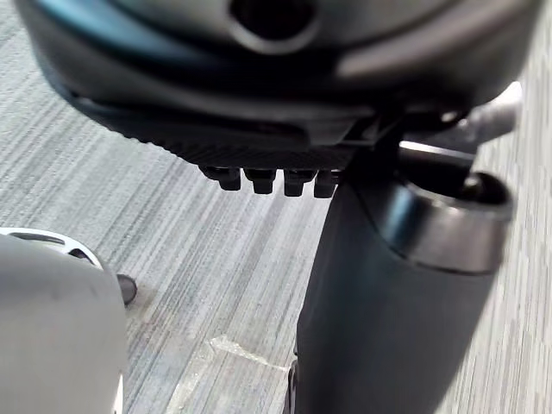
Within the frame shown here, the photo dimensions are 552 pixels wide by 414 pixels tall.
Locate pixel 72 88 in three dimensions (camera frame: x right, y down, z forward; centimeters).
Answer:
(-4.6, -2.8, 5.4)

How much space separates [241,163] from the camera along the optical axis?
0.076 metres

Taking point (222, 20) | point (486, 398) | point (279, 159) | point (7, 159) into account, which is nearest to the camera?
point (222, 20)

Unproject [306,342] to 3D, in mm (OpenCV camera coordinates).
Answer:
(5, 34, 70)

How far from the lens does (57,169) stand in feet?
1.558

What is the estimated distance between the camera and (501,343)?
0.898m

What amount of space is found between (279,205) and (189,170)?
21.9cm

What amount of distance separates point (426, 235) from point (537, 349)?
1.471 m

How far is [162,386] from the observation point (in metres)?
0.477

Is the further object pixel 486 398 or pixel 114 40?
pixel 486 398

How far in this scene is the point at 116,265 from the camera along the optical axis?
19.01 inches

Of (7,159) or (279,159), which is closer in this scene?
(279,159)

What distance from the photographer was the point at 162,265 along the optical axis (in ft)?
1.672

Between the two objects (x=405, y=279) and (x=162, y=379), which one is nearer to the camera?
(x=405, y=279)

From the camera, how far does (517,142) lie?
1139 millimetres

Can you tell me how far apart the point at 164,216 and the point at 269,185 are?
1.492ft

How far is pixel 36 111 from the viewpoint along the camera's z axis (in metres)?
0.473

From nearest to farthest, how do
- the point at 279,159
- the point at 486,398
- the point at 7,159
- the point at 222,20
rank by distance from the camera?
the point at 222,20 < the point at 279,159 < the point at 7,159 < the point at 486,398

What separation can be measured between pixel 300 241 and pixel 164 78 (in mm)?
596

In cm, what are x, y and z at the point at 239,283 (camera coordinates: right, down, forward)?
(-10.4, 14.0, 55.8)

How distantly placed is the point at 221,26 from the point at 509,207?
0.056m

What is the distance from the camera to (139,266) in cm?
49.6

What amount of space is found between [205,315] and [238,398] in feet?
0.608
